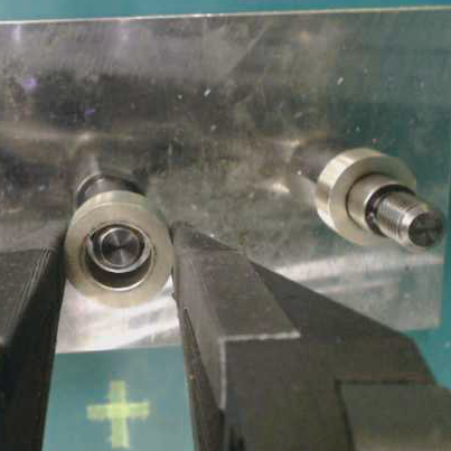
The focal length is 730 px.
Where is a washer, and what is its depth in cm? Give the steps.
Position in the image: (92, 273)
Edge pixels: (119, 190), (119, 307)
Span in pixels = 307 - 190 = 117 px
Actual span ~ 2.5 cm
Depth = focal length * actual span / span in pixels = 730 * 2.5 / 117 = 15.6 cm
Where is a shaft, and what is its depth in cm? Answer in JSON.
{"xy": [121, 243], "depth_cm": 15.6}
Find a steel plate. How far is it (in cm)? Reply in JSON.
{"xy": [221, 99], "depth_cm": 20.9}
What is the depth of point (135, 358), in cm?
25.6
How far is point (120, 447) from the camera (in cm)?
26.4
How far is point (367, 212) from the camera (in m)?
0.183
